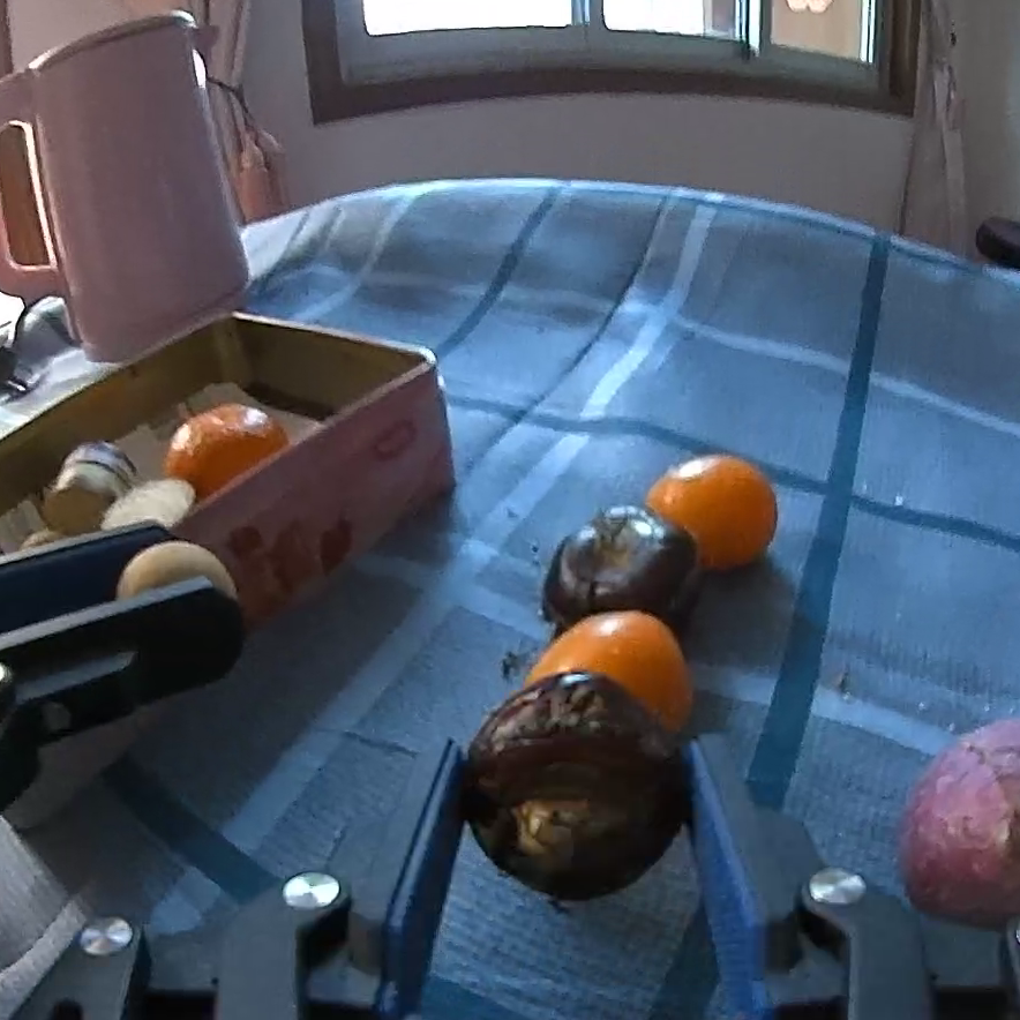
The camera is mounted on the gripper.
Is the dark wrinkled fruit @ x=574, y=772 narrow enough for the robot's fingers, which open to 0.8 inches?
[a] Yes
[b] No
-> b
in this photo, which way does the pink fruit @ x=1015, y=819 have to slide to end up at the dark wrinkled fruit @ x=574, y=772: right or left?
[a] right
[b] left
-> b
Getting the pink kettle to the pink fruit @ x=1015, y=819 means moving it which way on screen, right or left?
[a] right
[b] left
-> a
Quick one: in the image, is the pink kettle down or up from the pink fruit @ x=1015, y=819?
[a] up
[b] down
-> a
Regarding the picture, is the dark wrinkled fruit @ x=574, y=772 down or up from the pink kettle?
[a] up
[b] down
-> b
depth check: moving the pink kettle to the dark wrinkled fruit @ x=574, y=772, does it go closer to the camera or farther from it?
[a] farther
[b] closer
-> b
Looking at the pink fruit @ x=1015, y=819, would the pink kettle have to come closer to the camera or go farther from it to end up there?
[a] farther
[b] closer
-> b
